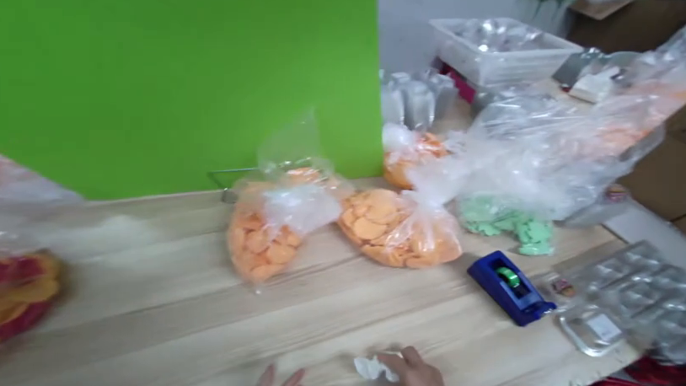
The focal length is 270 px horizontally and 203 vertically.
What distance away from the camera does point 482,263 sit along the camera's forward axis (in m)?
0.39

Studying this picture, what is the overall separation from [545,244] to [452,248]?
0.678ft

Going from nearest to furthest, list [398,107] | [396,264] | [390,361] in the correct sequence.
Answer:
[390,361], [396,264], [398,107]

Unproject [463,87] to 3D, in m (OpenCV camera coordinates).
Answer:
(0.416, -0.486, 0.897)

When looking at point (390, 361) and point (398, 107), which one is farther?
point (398, 107)

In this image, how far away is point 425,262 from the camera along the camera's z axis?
0.45m

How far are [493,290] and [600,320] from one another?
17.8cm

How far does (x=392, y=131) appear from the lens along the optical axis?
63.8 cm

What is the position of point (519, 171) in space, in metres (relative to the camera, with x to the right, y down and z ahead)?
(0.282, -0.050, 0.381)

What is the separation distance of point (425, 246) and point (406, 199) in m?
0.13

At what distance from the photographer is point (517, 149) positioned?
0.38m

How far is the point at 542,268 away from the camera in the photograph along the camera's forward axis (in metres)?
0.42

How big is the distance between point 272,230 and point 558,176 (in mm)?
509

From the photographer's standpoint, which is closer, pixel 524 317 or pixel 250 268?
pixel 524 317

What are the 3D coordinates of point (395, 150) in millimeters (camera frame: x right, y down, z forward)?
(121, -130, 615)

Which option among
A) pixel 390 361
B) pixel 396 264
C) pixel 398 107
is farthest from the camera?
pixel 398 107

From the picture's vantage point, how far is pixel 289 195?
0.49 m

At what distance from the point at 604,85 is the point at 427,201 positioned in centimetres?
100.1

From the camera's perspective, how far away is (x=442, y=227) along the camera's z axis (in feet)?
1.47

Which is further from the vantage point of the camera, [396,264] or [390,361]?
[396,264]

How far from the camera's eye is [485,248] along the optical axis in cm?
47.6

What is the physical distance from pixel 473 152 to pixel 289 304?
475 mm

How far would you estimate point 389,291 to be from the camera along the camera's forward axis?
1.487ft
